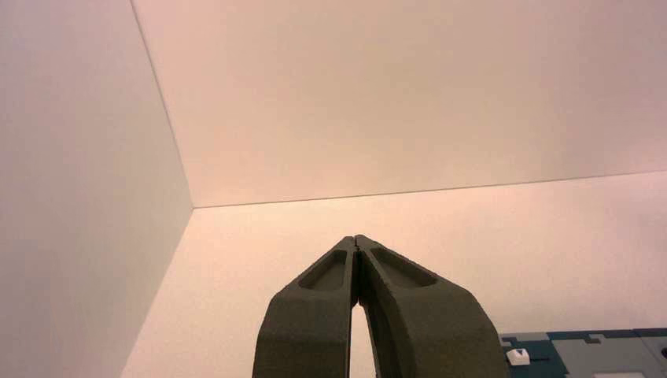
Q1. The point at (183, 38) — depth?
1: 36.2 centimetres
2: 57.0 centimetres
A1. 2

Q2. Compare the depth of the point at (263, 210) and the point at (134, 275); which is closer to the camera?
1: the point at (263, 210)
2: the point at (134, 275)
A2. 2

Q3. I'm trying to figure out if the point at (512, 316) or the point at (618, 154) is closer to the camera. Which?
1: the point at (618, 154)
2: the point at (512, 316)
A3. 2

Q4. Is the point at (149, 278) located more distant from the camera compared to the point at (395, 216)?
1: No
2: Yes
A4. 1

